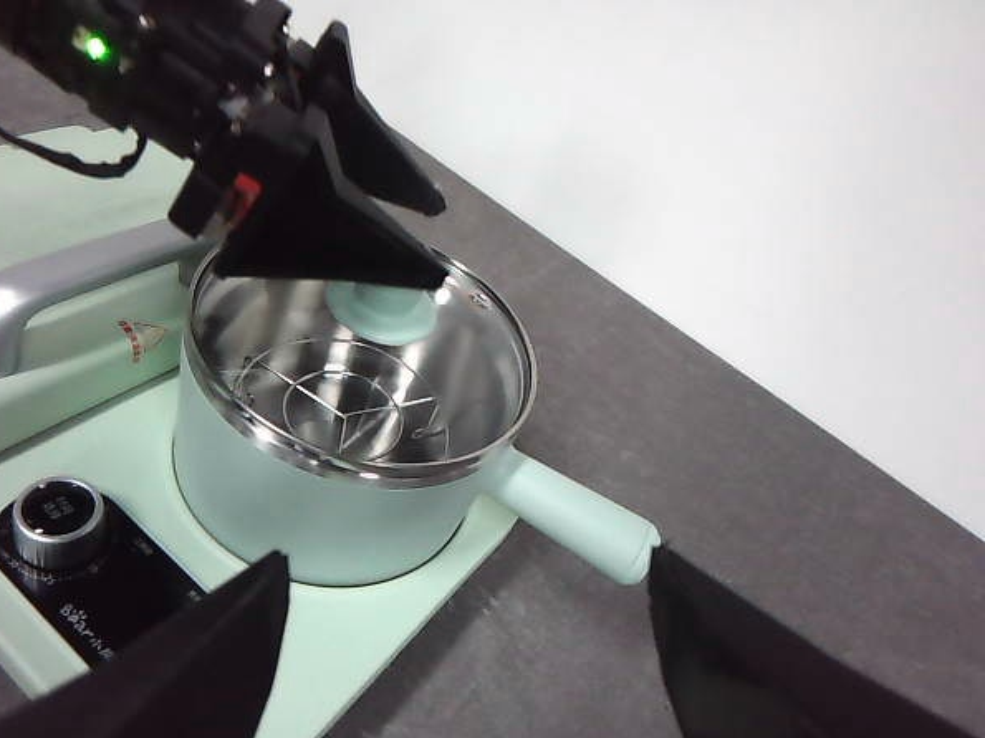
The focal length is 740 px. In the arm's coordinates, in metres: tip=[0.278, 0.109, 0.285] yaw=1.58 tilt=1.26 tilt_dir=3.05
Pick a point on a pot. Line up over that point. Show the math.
Pot: at (307, 512)
Going straight down, the gripper lands: below the picture
Offset right in the picture ≈ -0.024 m
Offset up in the picture ≈ 0.123 m
Picture right, in the arm's axes = (cos(yaw), sin(yaw)) = (cos(1.58), sin(1.58)) = (-0.009, 1.000)
Picture up, in the arm's axes = (-sin(yaw), cos(yaw)) = (-1.000, -0.009)
Move = offset right × picture right + offset up × picture up = -0.024 × (-0.009, 1.000) + 0.123 × (-1.000, -0.009) = (-0.123, -0.025) m
Target = tip + move = (0.278, 0.109) + (-0.123, -0.025) = (0.155, 0.084) m
Length of the move = √((-0.123)² + (-0.025)²) = 0.126 m
Lined up before the move (within 0.02 m)? 0.126 ≥ 0.02, so no
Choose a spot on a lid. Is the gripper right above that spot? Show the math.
Lid: at (424, 374)
Going straight down, the gripper lands: below the picture
Offset right in the picture ≈ 0.019 m
Offset up in the picture ≈ 0.226 m
Picture right, in the arm's axes = (cos(yaw), sin(yaw)) = (cos(1.58), sin(1.58)) = (-0.009, 1.000)
Picture up, in the arm's axes = (-sin(yaw), cos(yaw)) = (-1.000, -0.009)
Move = offset right × picture right + offset up × picture up = 0.019 × (-0.009, 1.000) + 0.226 × (-1.000, -0.009) = (-0.226, 0.017) m
Target = tip + move = (0.278, 0.109) + (-0.226, 0.017) = (0.052, 0.126) m
Length of the move = √((-0.226)² + 0.017²) = 0.227 m
Lined up (within 0.02 m)? 0.227 ≥ 0.02, so no
